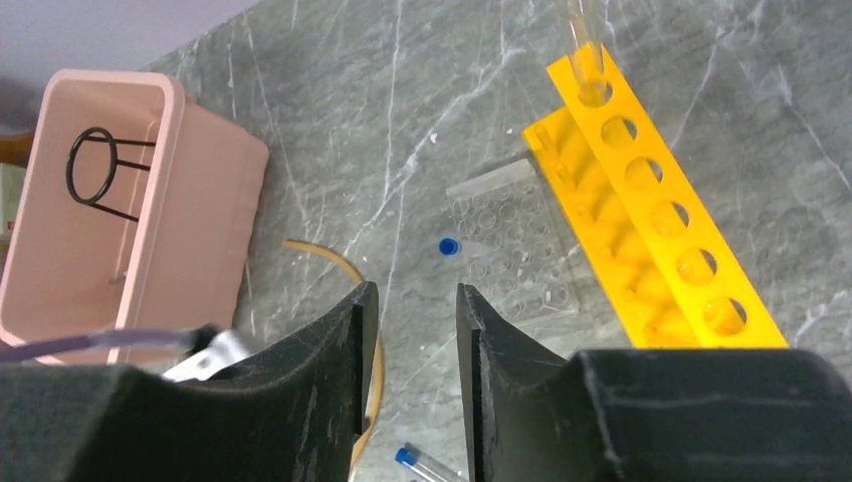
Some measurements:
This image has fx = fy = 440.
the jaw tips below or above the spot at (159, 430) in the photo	above
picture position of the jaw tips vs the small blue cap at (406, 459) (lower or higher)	higher
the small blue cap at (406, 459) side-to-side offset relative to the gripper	left 2.0 cm
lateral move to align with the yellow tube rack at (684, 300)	right 15.3 cm
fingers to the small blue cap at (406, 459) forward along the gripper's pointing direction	2.2 cm
